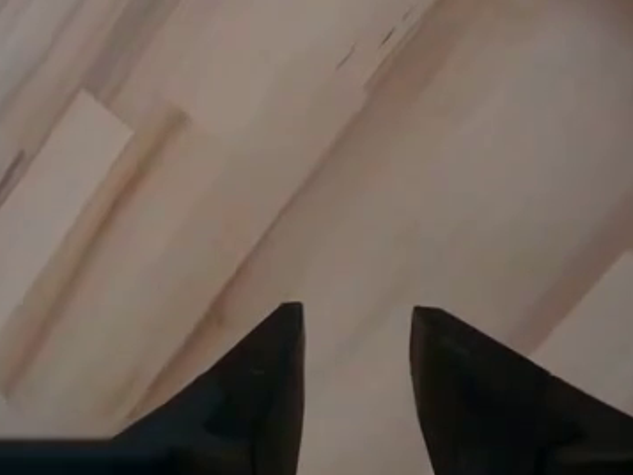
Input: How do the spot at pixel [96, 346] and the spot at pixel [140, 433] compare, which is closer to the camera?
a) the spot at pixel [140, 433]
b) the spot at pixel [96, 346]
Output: a) the spot at pixel [140, 433]
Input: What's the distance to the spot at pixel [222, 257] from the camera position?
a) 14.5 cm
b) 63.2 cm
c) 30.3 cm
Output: c) 30.3 cm
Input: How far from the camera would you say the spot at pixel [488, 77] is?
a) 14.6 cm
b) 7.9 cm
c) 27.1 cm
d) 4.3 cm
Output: c) 27.1 cm
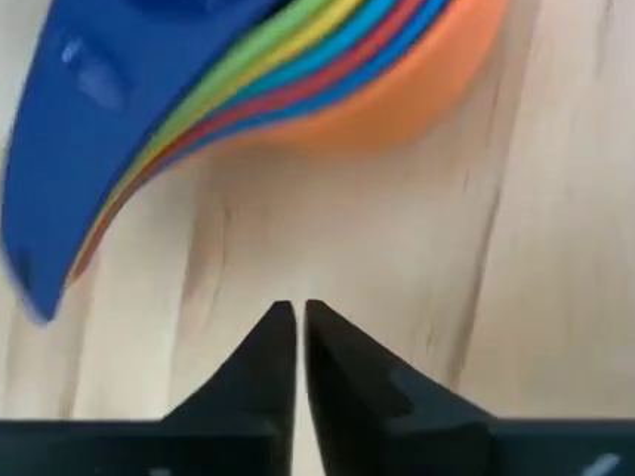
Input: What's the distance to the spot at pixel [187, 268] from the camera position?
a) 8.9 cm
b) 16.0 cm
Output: b) 16.0 cm
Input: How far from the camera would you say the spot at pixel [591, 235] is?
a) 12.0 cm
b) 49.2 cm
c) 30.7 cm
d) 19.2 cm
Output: a) 12.0 cm
